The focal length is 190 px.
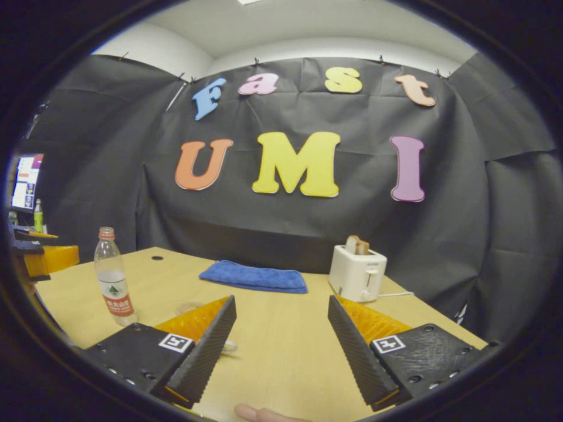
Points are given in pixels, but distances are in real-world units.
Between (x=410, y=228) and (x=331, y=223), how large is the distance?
1.058 feet

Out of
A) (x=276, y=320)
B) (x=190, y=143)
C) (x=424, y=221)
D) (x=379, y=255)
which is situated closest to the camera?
(x=276, y=320)

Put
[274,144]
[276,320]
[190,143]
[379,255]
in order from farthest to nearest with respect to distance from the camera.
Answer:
[190,143]
[274,144]
[379,255]
[276,320]

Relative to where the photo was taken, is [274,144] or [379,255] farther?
[274,144]

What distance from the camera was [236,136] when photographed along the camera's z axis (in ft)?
2.89

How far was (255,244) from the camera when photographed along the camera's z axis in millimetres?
820

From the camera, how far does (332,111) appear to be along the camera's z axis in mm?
749

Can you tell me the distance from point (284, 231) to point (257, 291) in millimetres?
304

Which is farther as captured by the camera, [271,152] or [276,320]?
[271,152]

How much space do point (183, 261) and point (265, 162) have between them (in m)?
0.63

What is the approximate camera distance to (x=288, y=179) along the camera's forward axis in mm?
786

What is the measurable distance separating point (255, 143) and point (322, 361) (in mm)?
919

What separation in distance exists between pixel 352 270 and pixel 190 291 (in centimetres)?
48.6

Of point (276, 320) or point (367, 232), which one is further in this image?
point (367, 232)

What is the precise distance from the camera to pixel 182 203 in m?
0.89

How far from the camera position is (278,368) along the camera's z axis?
216 millimetres

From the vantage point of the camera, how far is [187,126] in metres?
0.95

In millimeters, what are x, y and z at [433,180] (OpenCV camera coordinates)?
(592, -153, 579)

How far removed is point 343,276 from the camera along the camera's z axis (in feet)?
1.75

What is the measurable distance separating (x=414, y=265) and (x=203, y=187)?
1.02 meters

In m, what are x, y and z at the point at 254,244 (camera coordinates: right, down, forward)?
(-0.118, 0.160, 0.821)

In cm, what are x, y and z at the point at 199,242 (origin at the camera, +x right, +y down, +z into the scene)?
(-41.1, 17.3, 89.2)

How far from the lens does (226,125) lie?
0.90m
